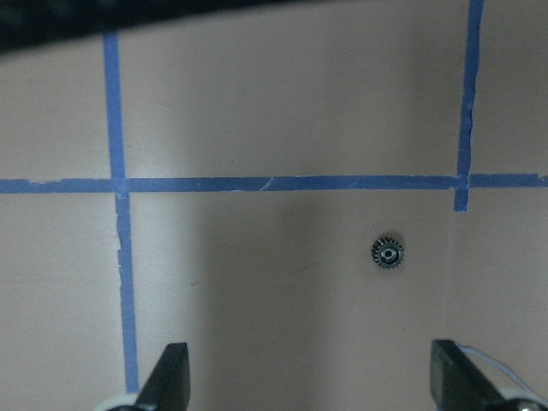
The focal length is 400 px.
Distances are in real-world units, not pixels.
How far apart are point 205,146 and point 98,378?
0.20 m

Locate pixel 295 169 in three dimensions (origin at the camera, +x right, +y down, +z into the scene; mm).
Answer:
(14, -27, 282)

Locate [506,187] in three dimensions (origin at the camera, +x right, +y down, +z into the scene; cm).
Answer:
(16.6, -1.4, 28.6)

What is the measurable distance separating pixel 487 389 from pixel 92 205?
262mm

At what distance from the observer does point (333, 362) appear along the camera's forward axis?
306 mm

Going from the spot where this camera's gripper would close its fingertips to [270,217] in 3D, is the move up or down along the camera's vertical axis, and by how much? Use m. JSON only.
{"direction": "up", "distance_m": 0.050}

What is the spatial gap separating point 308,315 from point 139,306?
0.13 metres

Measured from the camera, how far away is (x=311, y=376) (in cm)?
30.7

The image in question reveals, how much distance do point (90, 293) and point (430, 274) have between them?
0.829 ft

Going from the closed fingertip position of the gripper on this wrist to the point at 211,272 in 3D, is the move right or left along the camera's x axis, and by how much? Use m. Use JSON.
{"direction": "left", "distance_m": 0.061}

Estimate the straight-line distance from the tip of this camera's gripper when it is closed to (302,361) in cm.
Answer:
15.8

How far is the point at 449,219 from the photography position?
0.949 feet

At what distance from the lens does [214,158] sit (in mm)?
280

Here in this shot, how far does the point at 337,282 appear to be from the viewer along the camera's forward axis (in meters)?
0.30

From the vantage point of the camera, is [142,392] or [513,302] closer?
[142,392]

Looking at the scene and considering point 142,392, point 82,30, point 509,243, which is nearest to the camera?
point 142,392

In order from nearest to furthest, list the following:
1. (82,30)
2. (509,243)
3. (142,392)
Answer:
(142,392)
(82,30)
(509,243)

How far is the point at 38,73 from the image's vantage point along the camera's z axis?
269mm

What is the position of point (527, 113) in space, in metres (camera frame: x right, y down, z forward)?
(0.177, -0.066, 0.278)

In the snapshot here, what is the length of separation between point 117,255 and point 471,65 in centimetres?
28.3

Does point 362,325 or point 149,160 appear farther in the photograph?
point 362,325

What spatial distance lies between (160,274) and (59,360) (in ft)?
0.34

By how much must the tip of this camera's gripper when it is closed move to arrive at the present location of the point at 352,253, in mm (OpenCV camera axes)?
(43, -24, 132)

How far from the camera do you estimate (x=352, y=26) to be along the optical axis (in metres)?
0.27

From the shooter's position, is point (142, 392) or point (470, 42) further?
point (470, 42)

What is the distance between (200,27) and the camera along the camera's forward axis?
0.27 meters

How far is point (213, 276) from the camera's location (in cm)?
29.3
